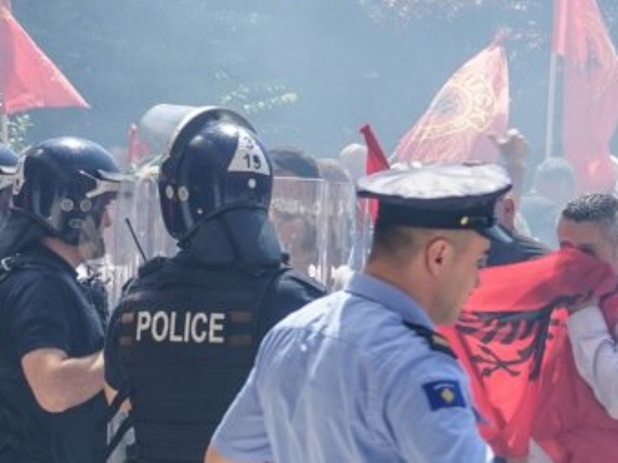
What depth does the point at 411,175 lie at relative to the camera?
444 centimetres

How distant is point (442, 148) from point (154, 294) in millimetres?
4934

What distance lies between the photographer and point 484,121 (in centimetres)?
1067

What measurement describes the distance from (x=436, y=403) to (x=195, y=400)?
1.75 metres

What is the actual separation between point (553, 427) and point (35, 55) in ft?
25.4

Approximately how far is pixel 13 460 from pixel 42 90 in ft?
24.4

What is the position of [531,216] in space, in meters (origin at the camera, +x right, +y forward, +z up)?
(1.19, 11.36, 0.08)

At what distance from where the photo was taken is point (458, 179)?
4.41m

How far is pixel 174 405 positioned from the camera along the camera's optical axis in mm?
5777

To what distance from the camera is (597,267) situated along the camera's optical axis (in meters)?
6.70

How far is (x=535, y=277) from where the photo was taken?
6736 mm

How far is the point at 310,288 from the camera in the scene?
584cm

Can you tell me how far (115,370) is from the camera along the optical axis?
5895mm

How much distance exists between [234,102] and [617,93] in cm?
1207

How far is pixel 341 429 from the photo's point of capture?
4243 mm

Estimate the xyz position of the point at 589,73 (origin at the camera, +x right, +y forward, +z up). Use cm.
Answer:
(159, 1207, 90)

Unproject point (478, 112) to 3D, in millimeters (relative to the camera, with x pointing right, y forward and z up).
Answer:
(856, 10737, 602)
